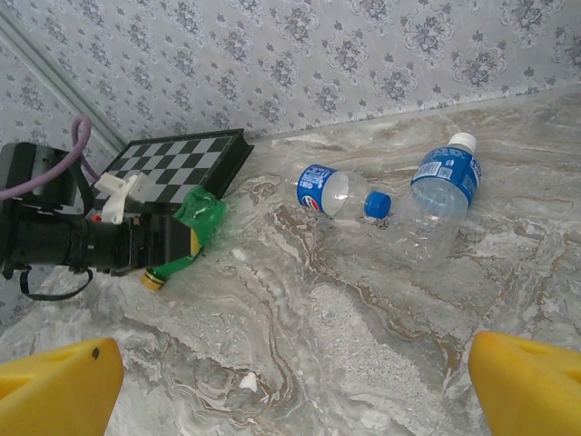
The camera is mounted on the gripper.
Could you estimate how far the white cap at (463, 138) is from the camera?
The white cap at (463, 138) sits about 39.7 cm away.
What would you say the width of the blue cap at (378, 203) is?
3.0 cm or so.
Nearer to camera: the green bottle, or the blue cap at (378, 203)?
The blue cap, by the look of it.
